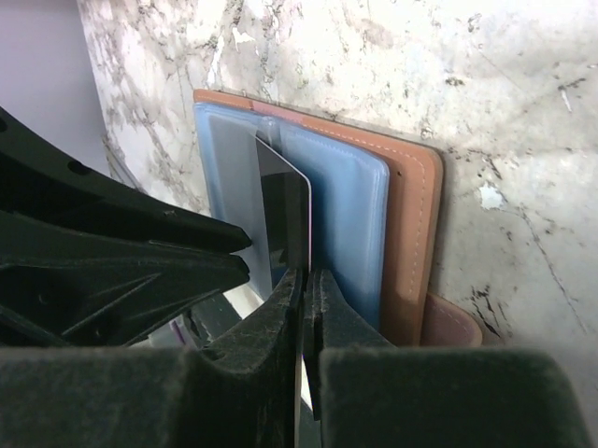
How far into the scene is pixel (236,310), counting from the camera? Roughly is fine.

approx. 28 cm

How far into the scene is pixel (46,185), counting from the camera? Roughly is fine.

approx. 17 cm

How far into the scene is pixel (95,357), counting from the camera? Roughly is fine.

approx. 4 cm

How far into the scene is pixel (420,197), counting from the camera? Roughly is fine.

approx. 10 cm

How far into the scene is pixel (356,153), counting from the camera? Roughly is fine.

approx. 11 cm

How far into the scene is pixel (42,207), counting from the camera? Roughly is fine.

approx. 17 cm

